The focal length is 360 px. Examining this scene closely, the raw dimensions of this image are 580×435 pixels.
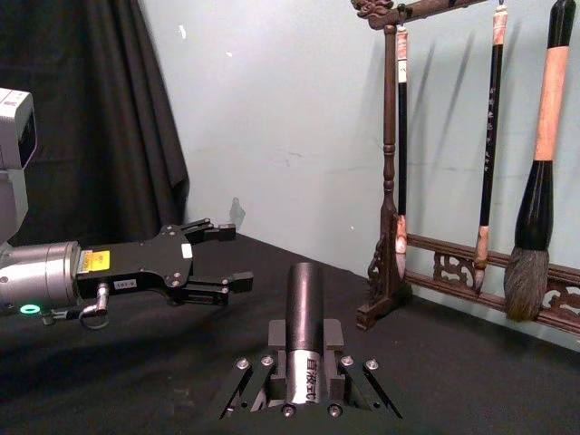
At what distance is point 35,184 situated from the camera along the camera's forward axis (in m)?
0.786

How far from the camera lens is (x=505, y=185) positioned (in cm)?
36.8

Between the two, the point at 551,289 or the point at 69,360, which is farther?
the point at 69,360

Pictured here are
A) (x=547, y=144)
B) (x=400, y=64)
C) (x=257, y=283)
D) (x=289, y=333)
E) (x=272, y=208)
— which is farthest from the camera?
(x=272, y=208)

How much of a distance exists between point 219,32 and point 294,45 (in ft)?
0.726

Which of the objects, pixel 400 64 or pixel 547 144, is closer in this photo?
pixel 547 144

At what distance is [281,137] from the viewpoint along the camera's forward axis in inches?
24.74

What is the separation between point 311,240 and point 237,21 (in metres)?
0.418

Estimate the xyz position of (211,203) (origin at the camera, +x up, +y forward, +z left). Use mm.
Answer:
(35, 883, 189)

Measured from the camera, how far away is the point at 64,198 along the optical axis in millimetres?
828

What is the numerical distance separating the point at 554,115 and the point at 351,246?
1.089 ft

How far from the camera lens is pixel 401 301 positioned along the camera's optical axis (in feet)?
1.488

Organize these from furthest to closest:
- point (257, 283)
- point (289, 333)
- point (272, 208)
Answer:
point (272, 208), point (257, 283), point (289, 333)

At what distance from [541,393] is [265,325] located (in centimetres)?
28.2

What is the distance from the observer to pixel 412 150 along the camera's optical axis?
1.440 ft

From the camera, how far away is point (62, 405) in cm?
33.4

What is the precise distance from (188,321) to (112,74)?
66.3 cm

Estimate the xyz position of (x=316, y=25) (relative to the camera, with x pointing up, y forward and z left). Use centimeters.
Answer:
(27.7, 51.2, -4.1)

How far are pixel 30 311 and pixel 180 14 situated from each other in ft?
2.364

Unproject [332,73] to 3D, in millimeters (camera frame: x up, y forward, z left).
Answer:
(207, 512, -63)

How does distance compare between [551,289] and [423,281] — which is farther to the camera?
[423,281]

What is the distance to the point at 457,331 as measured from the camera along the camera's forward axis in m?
0.397

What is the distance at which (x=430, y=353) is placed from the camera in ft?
1.198
